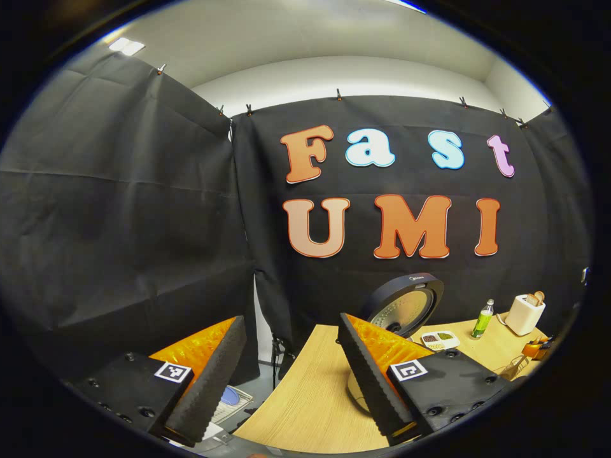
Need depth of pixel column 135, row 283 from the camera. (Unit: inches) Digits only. 16.1
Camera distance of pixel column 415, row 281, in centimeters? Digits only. 34.2
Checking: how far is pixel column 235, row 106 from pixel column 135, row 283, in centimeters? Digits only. 131.6
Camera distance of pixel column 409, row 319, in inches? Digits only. 15.8
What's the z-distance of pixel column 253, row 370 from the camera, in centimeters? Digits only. 97.0
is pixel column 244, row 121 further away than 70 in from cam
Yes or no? no
